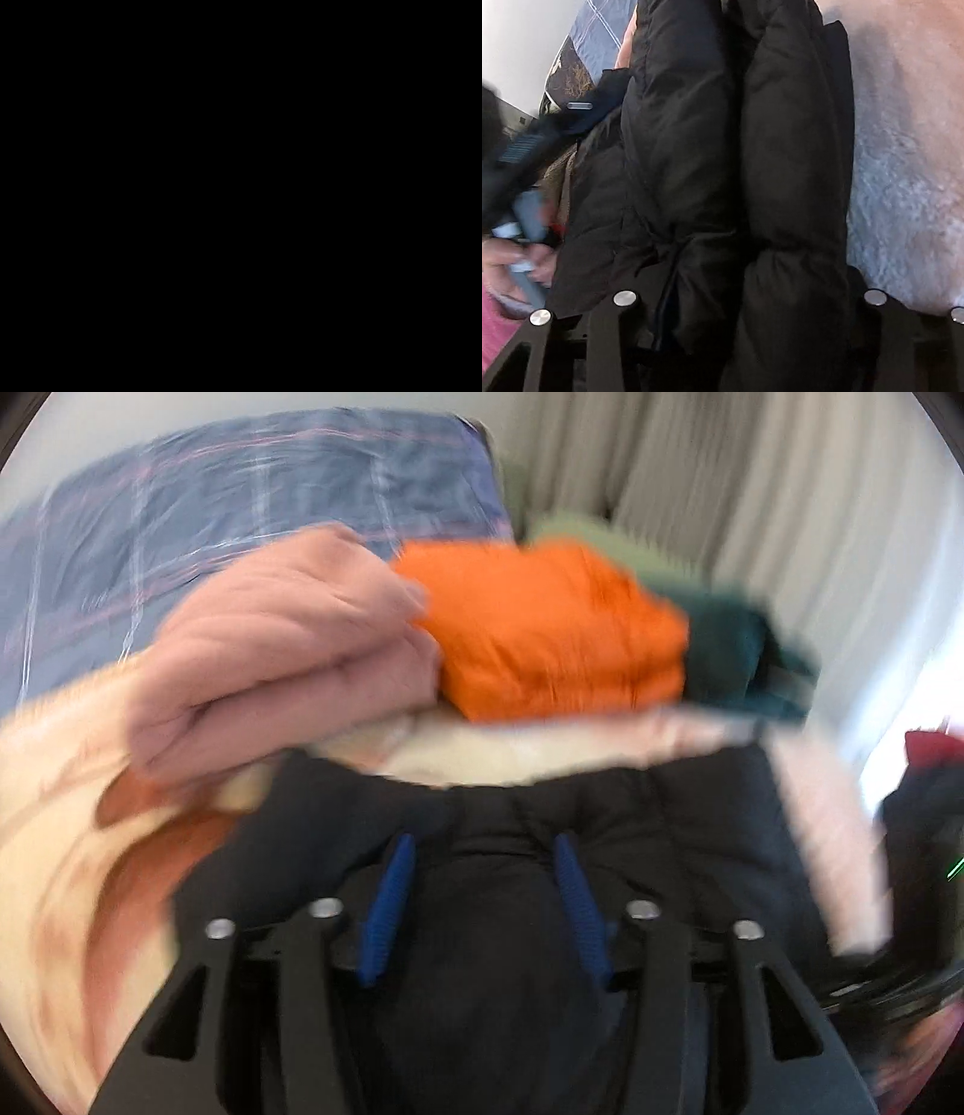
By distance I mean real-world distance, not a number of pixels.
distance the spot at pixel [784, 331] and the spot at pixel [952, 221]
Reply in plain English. The distance of the spot at pixel [784, 331] from the spot at pixel [952, 221] is about 2.3in.
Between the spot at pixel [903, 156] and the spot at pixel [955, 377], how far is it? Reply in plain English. The actual distance between the spot at pixel [955, 377] and the spot at pixel [903, 156] is close to 3.0in.
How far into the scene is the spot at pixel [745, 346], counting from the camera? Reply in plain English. From the viewpoint of this photo, the spot at pixel [745, 346] is 3.0in away.
